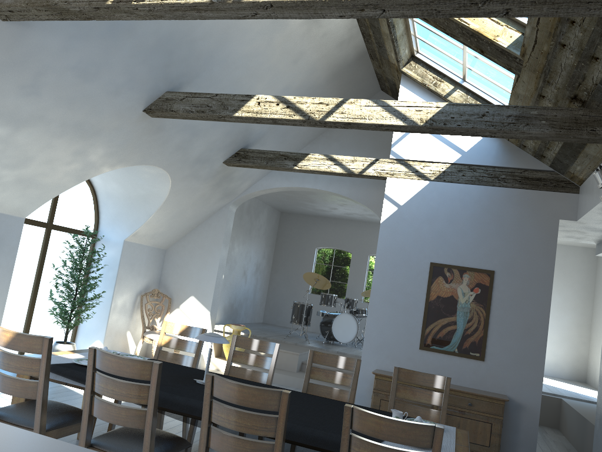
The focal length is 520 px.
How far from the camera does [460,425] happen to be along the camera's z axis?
5.63 metres

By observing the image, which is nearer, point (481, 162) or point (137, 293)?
point (481, 162)

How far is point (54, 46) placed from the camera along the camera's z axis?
14.0 ft

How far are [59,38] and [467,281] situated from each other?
489 cm

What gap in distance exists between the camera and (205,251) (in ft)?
28.4

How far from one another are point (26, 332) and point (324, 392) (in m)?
4.49

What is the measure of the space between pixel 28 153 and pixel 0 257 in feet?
4.48

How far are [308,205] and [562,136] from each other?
26.3 ft

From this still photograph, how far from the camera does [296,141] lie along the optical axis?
26.6 ft

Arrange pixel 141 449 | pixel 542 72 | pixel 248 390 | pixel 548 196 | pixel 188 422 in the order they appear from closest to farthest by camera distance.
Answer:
pixel 248 390
pixel 141 449
pixel 188 422
pixel 542 72
pixel 548 196

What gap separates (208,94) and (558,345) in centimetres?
991

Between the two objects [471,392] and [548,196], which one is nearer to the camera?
[471,392]

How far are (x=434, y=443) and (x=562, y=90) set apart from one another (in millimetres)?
3333

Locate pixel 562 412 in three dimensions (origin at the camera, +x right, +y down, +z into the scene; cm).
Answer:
(404, 288, 803)

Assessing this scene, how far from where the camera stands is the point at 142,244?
819 centimetres

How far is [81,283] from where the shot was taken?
694 centimetres

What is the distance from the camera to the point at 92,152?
18.6 feet

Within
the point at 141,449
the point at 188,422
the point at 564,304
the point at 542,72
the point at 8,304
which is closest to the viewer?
the point at 141,449

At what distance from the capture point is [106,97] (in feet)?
16.7

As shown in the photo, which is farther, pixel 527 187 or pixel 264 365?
pixel 527 187

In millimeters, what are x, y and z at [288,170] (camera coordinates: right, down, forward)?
(-175, -763, 7235)

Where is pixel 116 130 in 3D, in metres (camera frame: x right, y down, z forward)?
(-1.98, -1.01, 5.57)

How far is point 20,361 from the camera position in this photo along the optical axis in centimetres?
307
